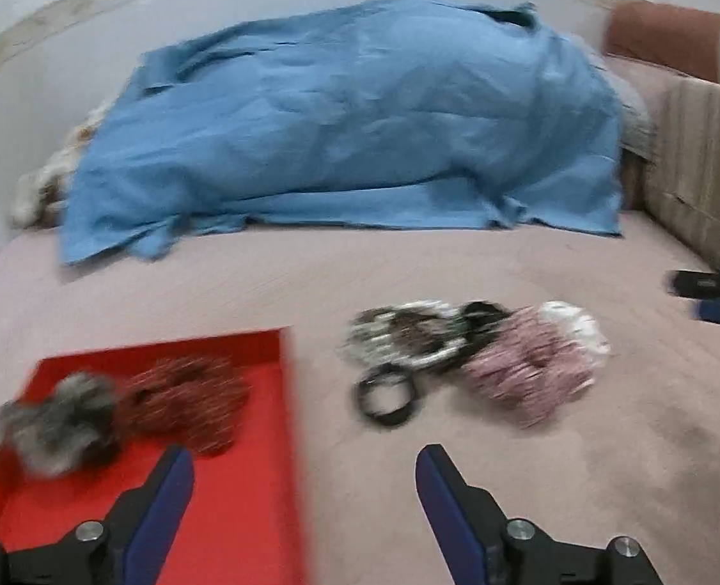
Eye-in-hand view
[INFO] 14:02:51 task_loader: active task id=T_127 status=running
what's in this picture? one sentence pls A gripper's-eye view of several scrunchies, some in a tray and some loose on a pale pinkish surface, with a big blue cloth behind them.
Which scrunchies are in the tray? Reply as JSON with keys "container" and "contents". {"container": "red tray", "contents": ["grey furry scrunchie", "dark red scrunchie"]}
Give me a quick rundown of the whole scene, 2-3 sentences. Dark gripper fingers reach in from the bottom over a pale pinkish surface, with a red tray holding scrunchies on the left and a loose cluster of hair accessories to the right of it. A crumpled blue cloth is draped over something at the back, and there's a striped cushion-like item at the right edge. The image is a bit blurry.
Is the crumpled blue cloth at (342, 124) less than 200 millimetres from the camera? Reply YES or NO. NO
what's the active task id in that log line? The active task id is T_127.
